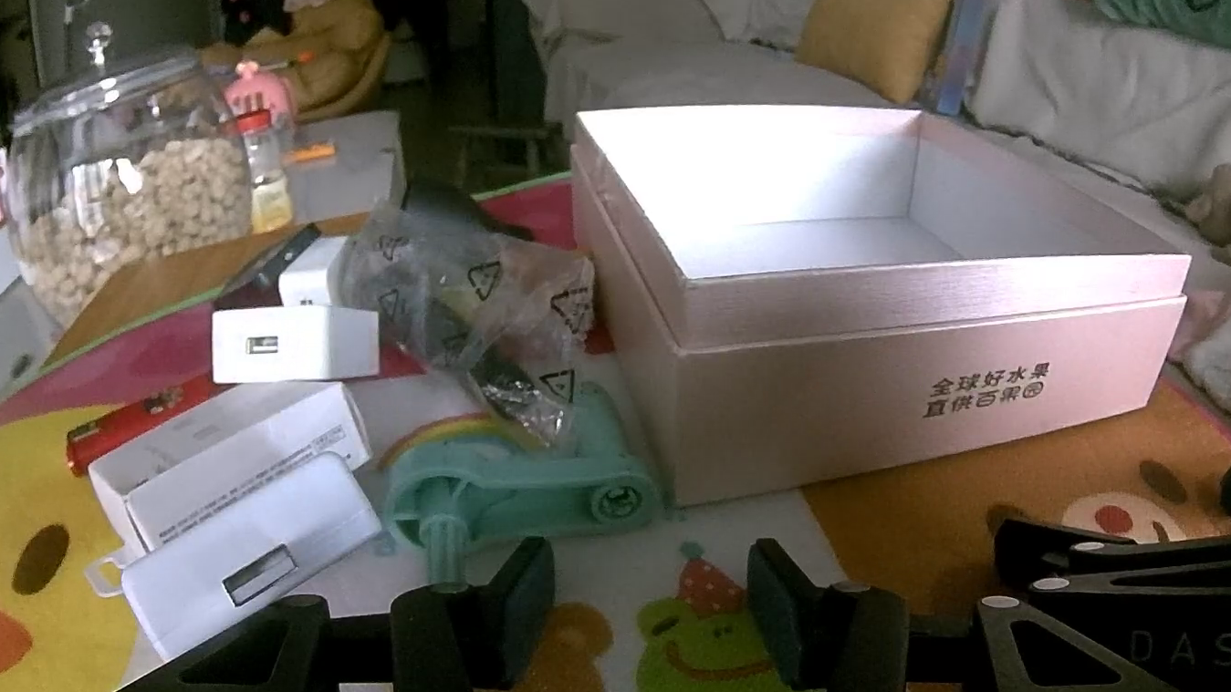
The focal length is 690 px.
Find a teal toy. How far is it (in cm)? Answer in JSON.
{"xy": [461, 494], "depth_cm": 16.0}
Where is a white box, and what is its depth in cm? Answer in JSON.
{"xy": [810, 280], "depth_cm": 15.8}
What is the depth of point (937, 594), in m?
0.161
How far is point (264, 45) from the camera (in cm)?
187.0
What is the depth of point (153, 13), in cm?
248.7
